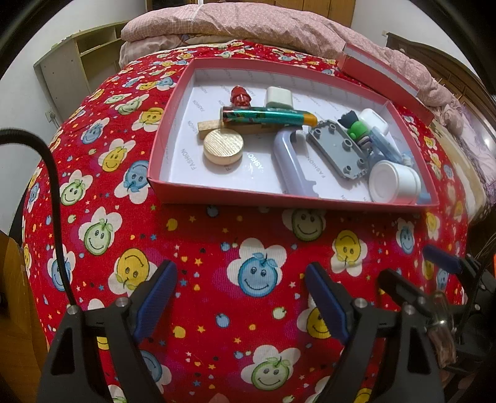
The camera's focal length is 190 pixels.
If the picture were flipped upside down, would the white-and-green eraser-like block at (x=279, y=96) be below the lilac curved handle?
yes
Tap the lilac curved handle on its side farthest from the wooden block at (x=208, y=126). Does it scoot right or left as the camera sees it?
left
